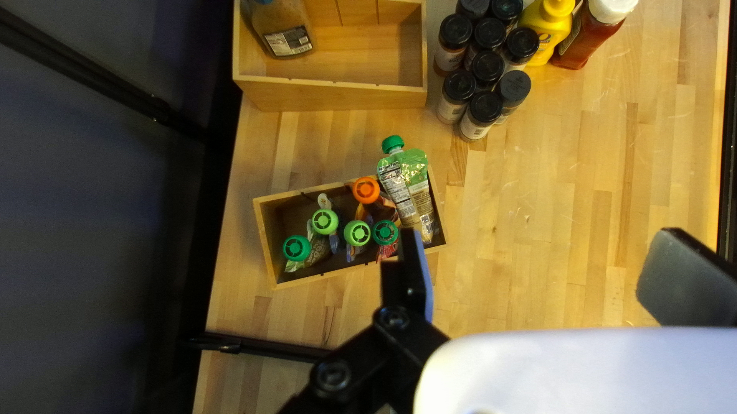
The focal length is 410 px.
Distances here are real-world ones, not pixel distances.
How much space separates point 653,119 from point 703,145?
0.082 m

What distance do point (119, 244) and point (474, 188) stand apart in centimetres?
57.1

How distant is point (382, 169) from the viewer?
568 mm

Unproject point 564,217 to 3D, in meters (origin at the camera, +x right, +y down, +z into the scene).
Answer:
(0.307, 0.001, 0.630)

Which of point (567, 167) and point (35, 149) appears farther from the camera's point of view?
point (567, 167)

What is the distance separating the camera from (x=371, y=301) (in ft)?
2.096

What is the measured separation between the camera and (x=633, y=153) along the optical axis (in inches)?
24.89

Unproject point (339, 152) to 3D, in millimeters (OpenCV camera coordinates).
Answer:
(-43, -105, 664)

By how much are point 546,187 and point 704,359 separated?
607mm

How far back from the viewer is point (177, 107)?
2.545 feet

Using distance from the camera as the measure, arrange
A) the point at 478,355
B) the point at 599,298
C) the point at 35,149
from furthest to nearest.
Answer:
1. the point at 599,298
2. the point at 35,149
3. the point at 478,355

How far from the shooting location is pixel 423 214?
1.924 ft

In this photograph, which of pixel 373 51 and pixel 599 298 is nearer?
pixel 599 298

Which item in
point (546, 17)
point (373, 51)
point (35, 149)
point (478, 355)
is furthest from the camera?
point (373, 51)

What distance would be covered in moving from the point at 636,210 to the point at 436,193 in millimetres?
314

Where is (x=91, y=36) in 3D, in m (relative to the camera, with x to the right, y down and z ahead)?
(-0.383, -0.252, 0.566)

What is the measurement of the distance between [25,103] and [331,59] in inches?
16.27

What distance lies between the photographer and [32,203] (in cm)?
49.4

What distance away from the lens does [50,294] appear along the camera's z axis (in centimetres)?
53.0

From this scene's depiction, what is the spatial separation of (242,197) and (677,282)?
618mm

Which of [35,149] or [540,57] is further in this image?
[540,57]

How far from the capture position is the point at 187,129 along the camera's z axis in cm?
79.5

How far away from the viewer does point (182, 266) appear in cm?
82.5
